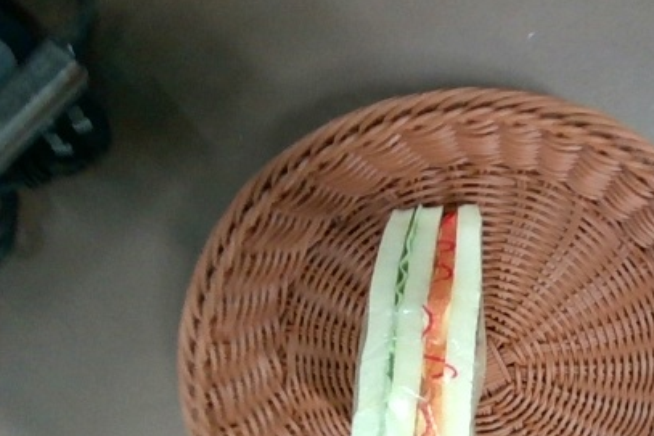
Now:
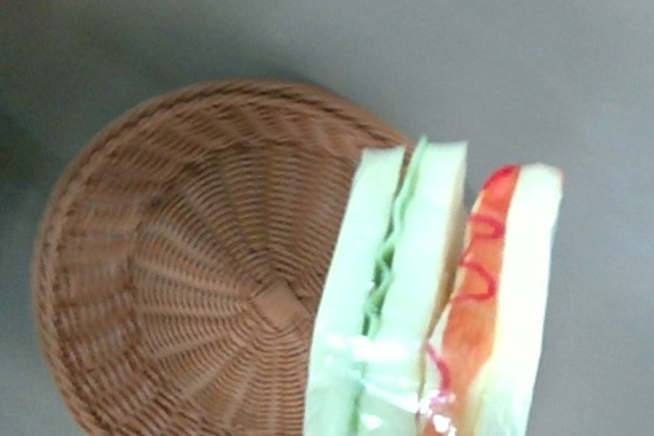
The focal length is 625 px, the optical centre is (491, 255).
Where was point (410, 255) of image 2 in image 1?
moved
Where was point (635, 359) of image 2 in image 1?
out of view
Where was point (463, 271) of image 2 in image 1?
moved
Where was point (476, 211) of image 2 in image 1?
moved
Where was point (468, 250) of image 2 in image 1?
moved
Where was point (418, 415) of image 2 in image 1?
moved
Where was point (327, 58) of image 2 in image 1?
[586, 71]
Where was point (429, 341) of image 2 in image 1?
moved
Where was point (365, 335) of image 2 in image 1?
moved
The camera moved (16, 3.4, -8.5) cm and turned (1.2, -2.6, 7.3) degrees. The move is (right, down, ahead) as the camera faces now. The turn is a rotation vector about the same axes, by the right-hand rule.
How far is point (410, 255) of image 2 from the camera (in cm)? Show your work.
Match in image 1: it moved, so can't triangulate
Depth ≈ 13.8 cm
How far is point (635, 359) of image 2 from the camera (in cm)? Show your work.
Match in image 1: out of view, so can't triangulate
Depth ≈ 44.2 cm
